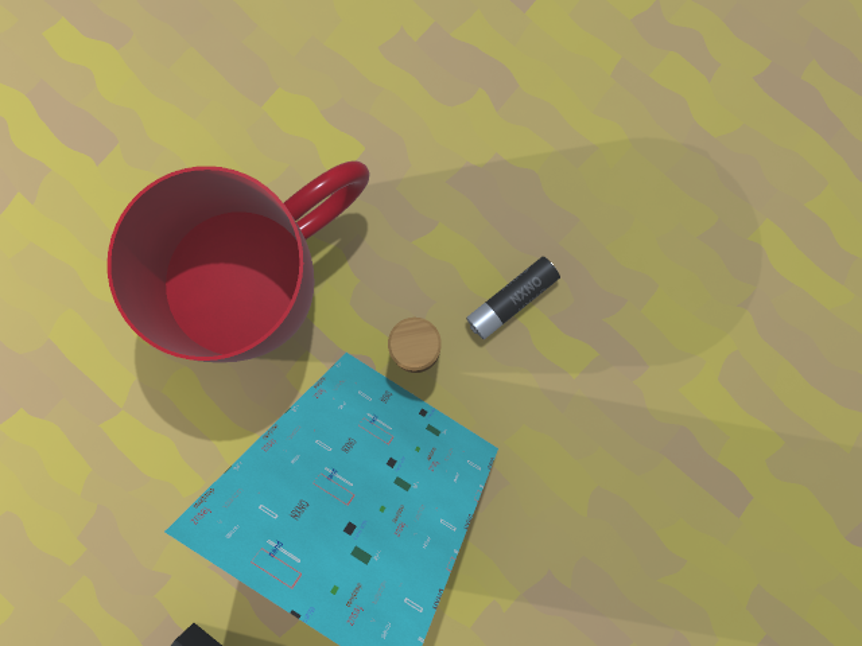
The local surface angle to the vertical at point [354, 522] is 22°.
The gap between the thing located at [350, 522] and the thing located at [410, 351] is 0.8 centimetres.
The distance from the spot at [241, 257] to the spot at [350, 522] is 18.2 centimetres.
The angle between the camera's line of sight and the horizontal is 86°.
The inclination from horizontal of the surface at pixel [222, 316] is 0°.
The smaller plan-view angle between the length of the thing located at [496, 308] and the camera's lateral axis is 39°.
